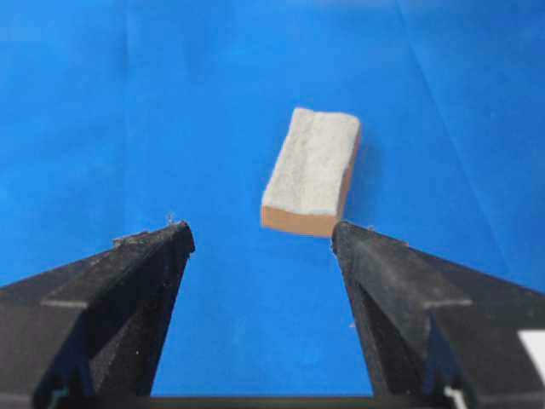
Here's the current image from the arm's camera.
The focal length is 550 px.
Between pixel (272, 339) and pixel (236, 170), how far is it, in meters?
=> 0.153
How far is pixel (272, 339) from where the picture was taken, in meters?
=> 0.361
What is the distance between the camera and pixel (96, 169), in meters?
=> 0.467
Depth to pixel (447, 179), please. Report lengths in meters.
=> 0.434
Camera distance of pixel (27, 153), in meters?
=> 0.483
